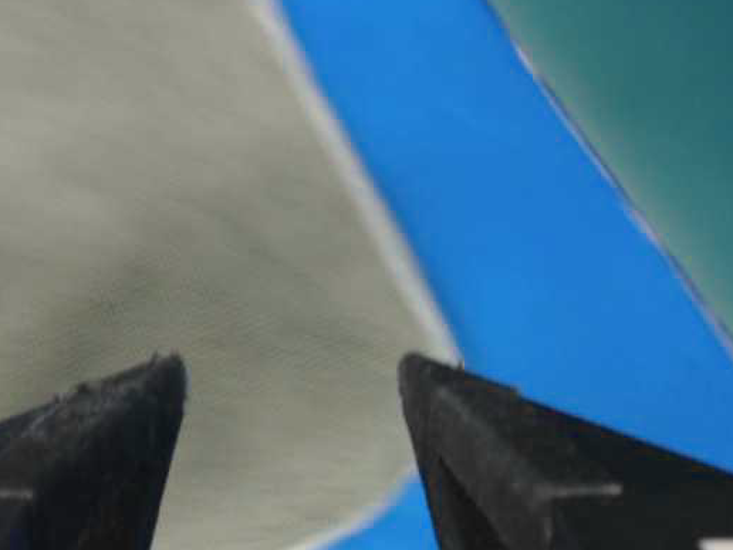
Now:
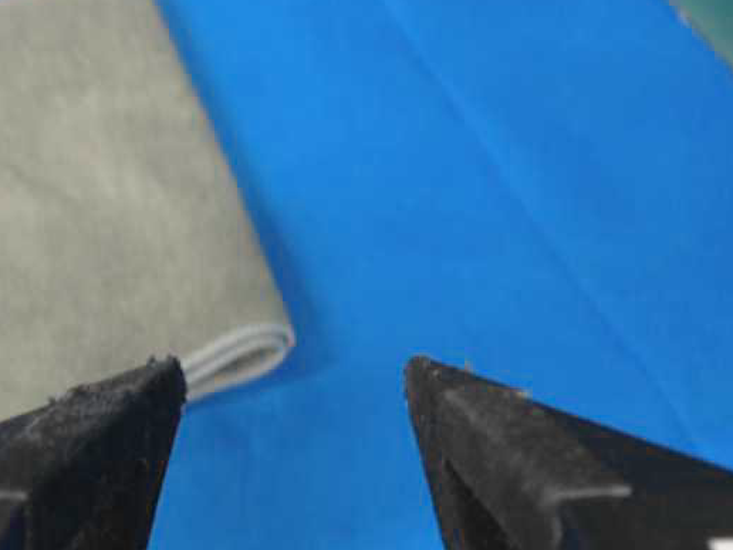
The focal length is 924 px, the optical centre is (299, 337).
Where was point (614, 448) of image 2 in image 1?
on the gripper
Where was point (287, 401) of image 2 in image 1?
out of view
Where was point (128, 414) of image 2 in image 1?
on the gripper
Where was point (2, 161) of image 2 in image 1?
out of view
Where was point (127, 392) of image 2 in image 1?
on the gripper
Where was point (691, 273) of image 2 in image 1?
hidden
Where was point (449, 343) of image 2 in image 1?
out of view
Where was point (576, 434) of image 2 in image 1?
on the gripper
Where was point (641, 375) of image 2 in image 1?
out of view
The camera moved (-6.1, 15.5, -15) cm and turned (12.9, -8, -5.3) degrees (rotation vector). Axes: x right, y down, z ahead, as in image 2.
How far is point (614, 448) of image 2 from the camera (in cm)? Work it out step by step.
In image 1: it moves with the camera, so can't triangulate
Depth ~ 9.9 cm
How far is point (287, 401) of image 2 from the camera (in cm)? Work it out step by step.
In image 1: out of view, so can't triangulate
Depth ~ 37.0 cm
